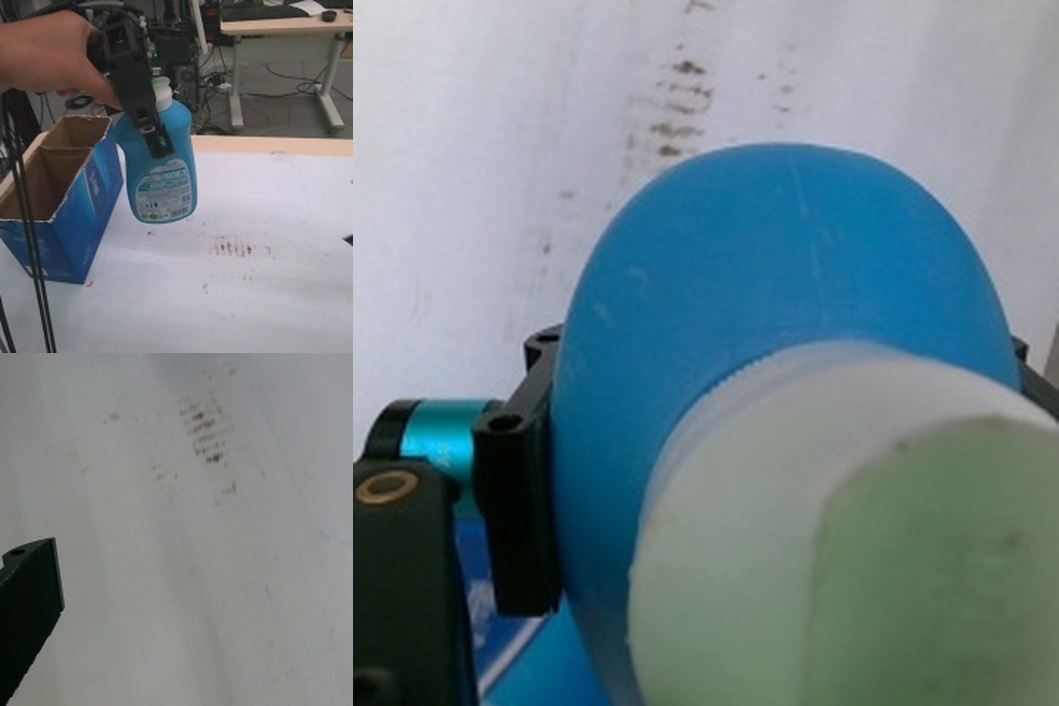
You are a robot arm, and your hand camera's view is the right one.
The domed shoulder seen at (780,278) has a depth from the camera of 7.8 cm.
In camera coordinates, the cap seen at (954,560) has a depth of 5.2 cm.
The picture puts point (701,574) at a depth of 5.3 cm.
Looking at point (510,303) and point (398,501), what sits nearer the lens is point (398,501).
